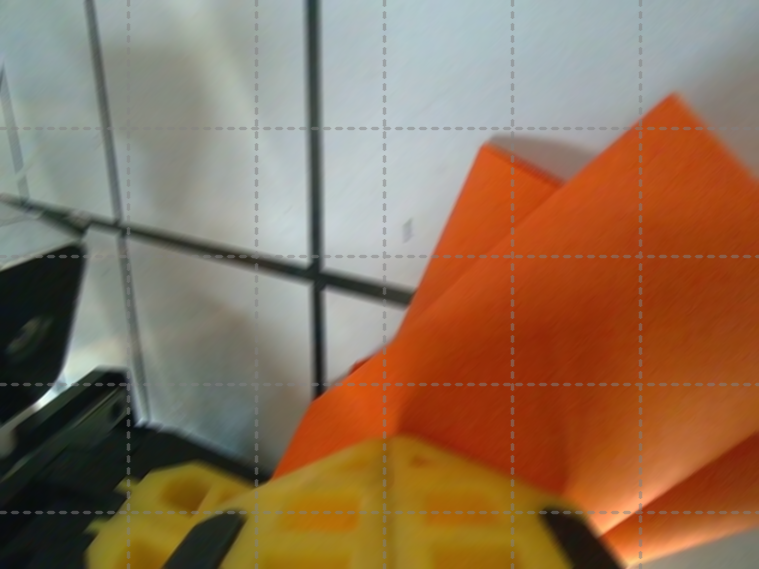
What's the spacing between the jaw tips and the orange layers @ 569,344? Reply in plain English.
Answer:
About 0.05 m from the orange layers @ 569,344.
